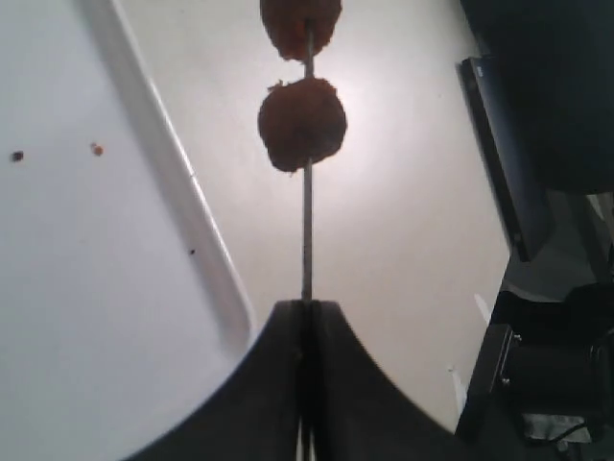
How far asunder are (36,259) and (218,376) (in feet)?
0.382

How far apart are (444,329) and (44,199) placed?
406 millimetres

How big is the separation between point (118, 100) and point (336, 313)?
0.209 meters

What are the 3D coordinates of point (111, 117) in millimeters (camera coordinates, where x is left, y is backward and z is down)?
(105, -258, -49)

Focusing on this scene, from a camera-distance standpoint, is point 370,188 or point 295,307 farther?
point 370,188

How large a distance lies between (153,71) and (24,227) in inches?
4.84

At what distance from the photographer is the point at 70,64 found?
0.812ft

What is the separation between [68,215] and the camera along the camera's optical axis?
0.751 ft

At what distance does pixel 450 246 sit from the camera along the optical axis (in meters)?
0.556

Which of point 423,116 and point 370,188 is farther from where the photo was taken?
point 423,116

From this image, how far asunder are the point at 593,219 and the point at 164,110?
2.131 metres

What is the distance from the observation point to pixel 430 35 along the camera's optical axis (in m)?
0.666

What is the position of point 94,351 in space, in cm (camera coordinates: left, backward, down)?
(9.9, -22.4, 6.7)

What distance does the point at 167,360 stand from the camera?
0.825 ft

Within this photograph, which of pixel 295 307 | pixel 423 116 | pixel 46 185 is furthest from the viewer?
pixel 423 116

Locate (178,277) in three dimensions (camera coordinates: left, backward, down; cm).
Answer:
(7.1, -26.8, 3.9)

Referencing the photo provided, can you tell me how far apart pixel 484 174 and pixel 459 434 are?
0.378 metres

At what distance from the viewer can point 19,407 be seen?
197 mm

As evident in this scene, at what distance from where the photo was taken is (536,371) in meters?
0.505

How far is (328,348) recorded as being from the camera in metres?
0.091

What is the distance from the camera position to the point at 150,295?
25.2 cm

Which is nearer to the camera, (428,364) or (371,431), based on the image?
(371,431)

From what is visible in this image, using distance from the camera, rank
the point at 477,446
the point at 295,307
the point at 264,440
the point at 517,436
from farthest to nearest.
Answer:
the point at 517,436 > the point at 477,446 > the point at 295,307 > the point at 264,440
